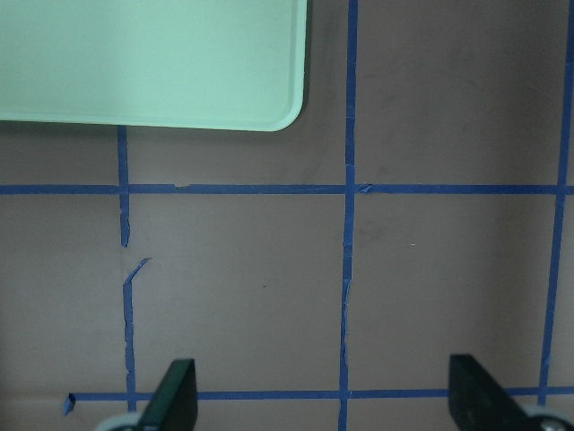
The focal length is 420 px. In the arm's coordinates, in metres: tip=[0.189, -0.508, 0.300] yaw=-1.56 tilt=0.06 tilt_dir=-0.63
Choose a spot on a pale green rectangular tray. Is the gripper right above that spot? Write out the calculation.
Pale green rectangular tray: at (176, 63)
Where the gripper would land: (292, 253)
Error right in the image ~ -0.117 m
Error up in the image ~ 0.203 m
Image right, in the arm's axes = (cos(yaw), sin(yaw)) = (cos(-1.56), sin(-1.56)) = (0.011, -1.000)
Image up, in the arm's axes = (-sin(yaw), cos(yaw)) = (1.000, 0.011)
Move = error right * image right + error up * image up = -0.117 * (0.011, -1.000) + 0.203 * (1.000, 0.011) = (0.202, 0.119) m
New position = tip + move = (0.189, -0.508) + (0.202, 0.119) = (0.391, -0.389) m
Length of the move = sqrt(0.202**2 + 0.119**2) = 0.234 m
Lined up (within 0.02 m)? 0.234 >= 0.02, so no
